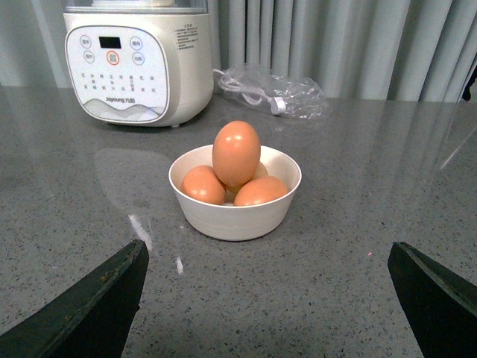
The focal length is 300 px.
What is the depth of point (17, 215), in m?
0.289
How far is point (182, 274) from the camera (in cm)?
22.8
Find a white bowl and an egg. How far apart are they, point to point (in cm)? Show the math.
White bowl: at (220, 221), depth: about 23.8 cm
Egg: at (201, 184), depth: about 26.8 cm
Gap in the image plane: about 3.5 cm
Depth gap = 26.8 - 23.8 = 3.0 cm
Total distance = sqrt(gap in the image plane^2 + depth gap^2) = sqrt(3.5^2 + 3.0^2) = 4.6 cm
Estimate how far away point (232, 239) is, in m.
0.255
